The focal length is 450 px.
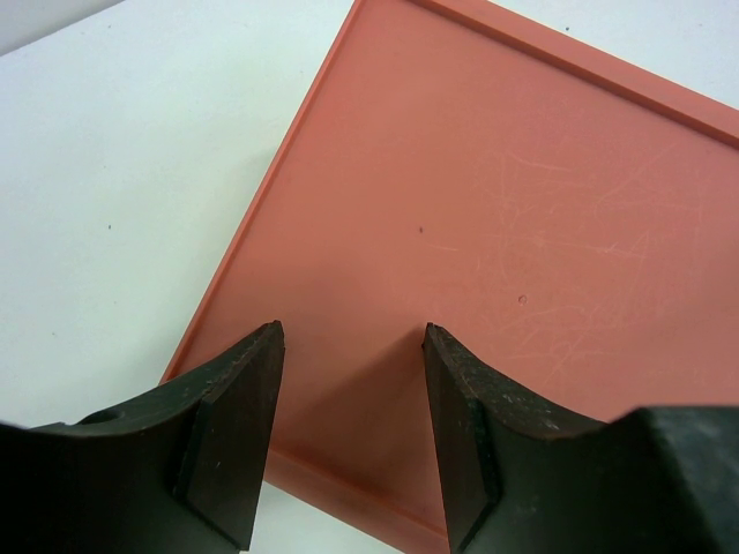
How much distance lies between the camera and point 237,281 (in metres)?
0.145

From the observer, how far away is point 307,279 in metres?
0.144

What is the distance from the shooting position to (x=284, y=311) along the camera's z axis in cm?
14.4

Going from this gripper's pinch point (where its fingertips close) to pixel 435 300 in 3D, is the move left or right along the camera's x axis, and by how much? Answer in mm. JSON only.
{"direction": "right", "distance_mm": 27}

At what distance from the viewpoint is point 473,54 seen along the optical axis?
163 mm

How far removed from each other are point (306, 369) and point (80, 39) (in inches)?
11.91

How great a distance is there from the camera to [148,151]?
0.297 meters

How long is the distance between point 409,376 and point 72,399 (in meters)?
0.258

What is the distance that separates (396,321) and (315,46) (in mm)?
232

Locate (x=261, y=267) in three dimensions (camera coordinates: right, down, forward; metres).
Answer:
(-0.036, -0.003, 0.145)

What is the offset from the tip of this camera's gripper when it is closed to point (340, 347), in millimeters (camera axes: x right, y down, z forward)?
(-4, 4, -6)

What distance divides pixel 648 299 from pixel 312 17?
0.879 feet

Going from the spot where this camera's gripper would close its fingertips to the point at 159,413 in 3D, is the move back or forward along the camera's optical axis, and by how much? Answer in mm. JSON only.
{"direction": "back", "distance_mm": 72}

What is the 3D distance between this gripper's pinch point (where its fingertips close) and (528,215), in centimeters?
7.0

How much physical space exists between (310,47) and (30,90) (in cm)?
18.9

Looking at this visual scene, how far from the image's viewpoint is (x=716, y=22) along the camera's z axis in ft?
0.970

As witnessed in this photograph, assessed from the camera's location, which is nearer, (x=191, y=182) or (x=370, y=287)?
(x=370, y=287)

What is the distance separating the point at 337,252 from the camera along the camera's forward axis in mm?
145

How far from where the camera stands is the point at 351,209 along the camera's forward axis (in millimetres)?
146

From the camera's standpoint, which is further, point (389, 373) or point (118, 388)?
point (118, 388)

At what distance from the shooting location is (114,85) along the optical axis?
299 millimetres

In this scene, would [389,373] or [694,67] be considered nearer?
[389,373]

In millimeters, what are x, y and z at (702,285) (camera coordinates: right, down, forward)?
(116, 3, 158)

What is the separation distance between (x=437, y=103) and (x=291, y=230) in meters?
0.065

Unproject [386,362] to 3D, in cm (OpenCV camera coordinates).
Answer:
(0.4, 2.7, 14.3)
